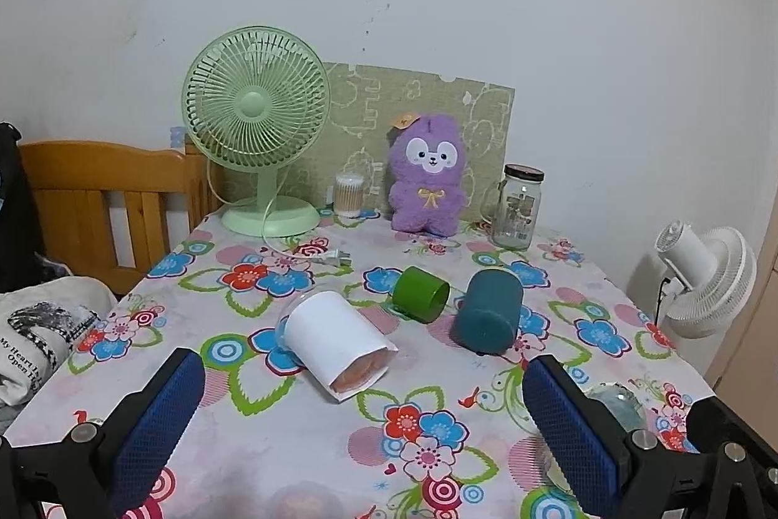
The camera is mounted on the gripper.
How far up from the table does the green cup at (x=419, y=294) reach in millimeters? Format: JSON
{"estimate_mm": 48}
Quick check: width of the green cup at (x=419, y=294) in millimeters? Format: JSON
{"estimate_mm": 62}
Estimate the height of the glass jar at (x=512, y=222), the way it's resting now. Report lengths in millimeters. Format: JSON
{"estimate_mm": 139}
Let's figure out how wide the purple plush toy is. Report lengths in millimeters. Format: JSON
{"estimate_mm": 124}
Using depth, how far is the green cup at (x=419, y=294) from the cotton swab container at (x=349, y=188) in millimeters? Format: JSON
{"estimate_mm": 350}
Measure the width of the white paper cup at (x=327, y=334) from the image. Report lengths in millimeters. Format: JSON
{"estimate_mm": 63}
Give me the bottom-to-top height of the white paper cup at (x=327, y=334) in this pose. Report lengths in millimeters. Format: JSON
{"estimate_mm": 67}
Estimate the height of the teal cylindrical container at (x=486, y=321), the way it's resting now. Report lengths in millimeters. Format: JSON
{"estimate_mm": 55}
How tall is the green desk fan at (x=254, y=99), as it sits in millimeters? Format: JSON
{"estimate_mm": 304}
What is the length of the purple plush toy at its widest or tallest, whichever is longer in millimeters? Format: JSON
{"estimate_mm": 216}
